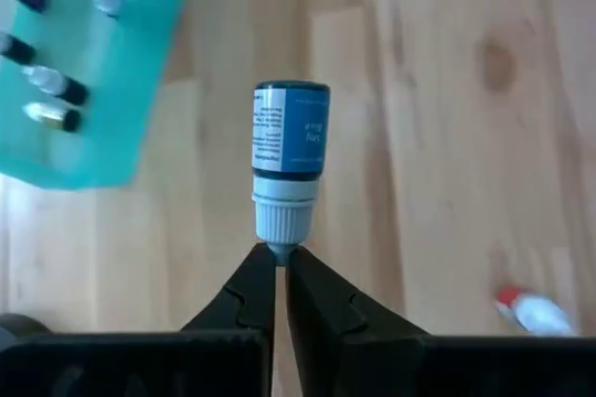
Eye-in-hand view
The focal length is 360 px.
Would you say the bottle near (x=291, y=103) is wider than 3 centimetres? Return JSON.
Answer:
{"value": false}
The bottle near (x=291, y=103) length, in centimeters? Round it. Return JSON.
Answer:
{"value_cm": 5}
